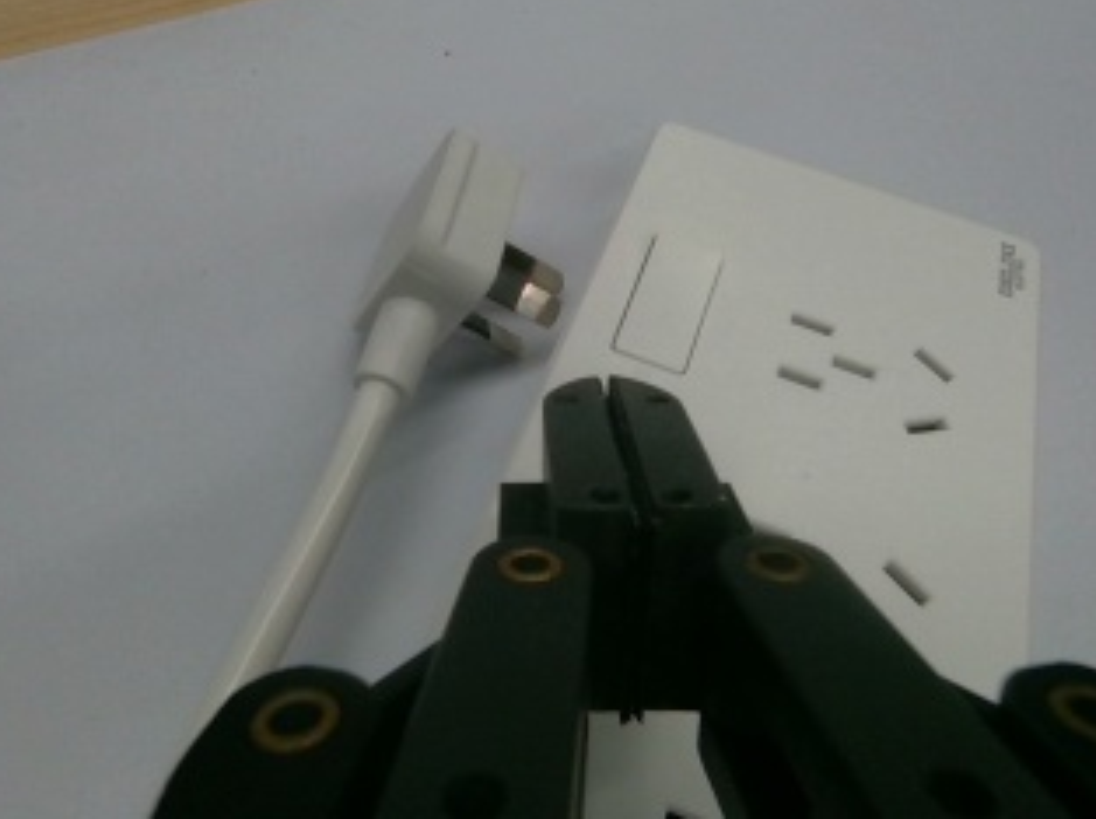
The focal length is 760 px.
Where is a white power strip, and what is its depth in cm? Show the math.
Position in the image: (796, 299)
Edge pixels: (594, 278), (1032, 482)
Size in pixels = sqrt((1032 - 594)^2 + (482 - 278)^2) = 483 px
Physical size: about 8.4 cm
Depth = focal length * physical size / size in pixels = 760 * 8.4 / 483 = 13.2 cm
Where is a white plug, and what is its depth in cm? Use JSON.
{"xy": [449, 267], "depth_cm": 13.2}
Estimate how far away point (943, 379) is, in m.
0.138
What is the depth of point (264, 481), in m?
0.144
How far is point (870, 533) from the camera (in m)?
0.122
